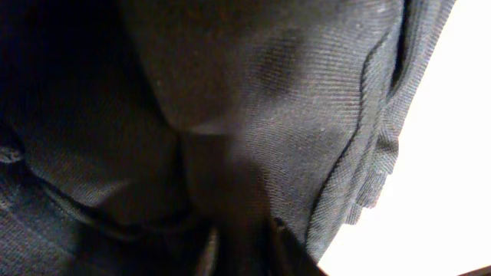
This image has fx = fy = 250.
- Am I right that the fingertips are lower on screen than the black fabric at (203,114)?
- Yes.
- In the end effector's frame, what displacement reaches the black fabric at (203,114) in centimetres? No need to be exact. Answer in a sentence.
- I'd say 1 cm left, 4 cm up and 2 cm forward.
